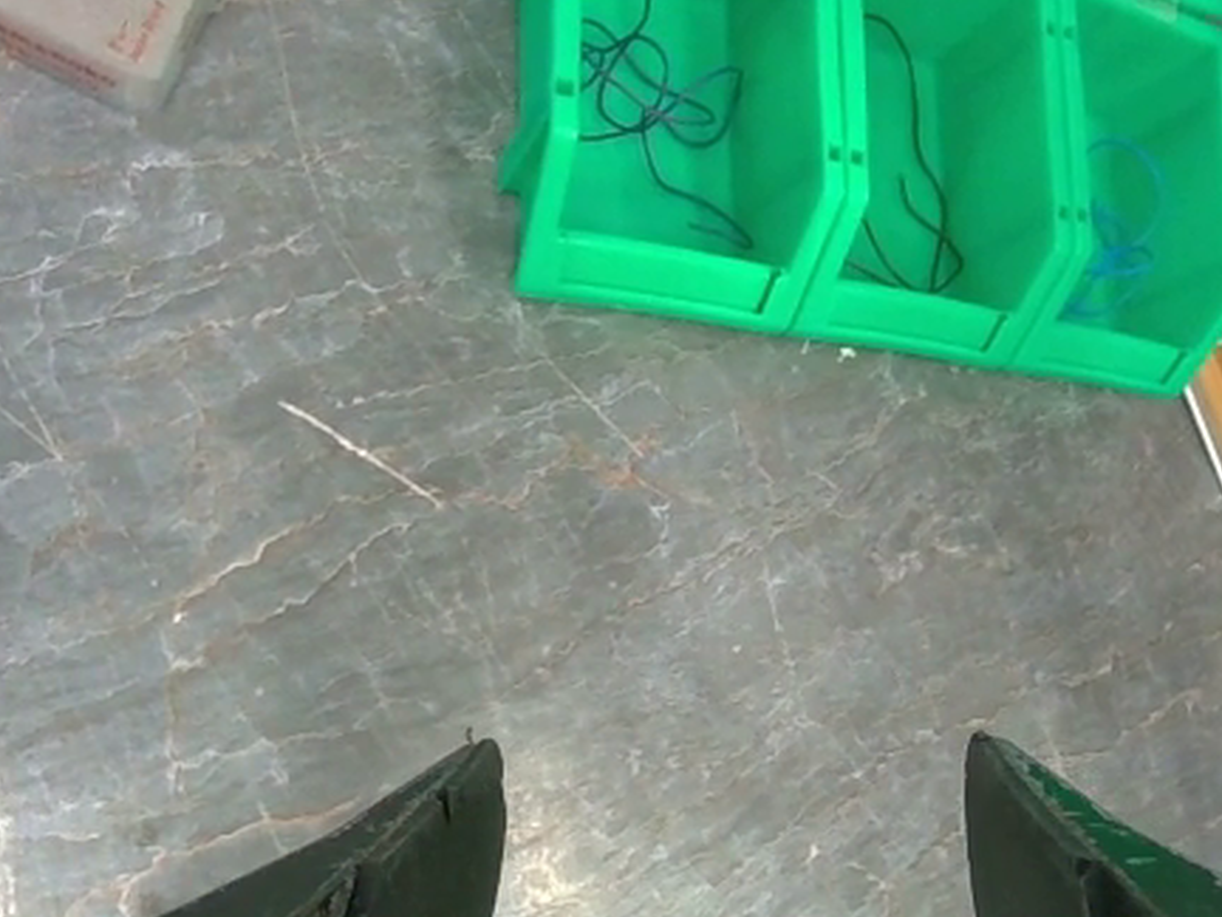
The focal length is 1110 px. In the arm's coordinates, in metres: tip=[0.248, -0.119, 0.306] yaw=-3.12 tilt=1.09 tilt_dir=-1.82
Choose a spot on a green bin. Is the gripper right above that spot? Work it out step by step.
Green bin: at (702, 216)
Where the gripper would land: (373, 789)
Gap right in the picture ≈ 0.129 m
Gap up in the picture ≈ 0.253 m
Picture right, in the arm's axes = (cos(yaw), sin(yaw)) = (cos(-3.12), sin(-3.12)) = (-1.000, -0.022)
Picture up, in the arm's axes = (-sin(yaw), cos(yaw)) = (0.022, -1.000)
Move = gap right × picture right + gap up × picture up = 0.129 × (-1.000, -0.022) + 0.253 × (0.022, -1.000) = (-0.123, -0.256) m
New position = tip + move = (0.248, -0.119) + (-0.123, -0.256) = (0.125, -0.375) m
Distance to move = √((-0.123)² + (-0.256)²) = 0.284 m
Lined up (within 0.02 m)? 0.284 ≥ 0.02, so no
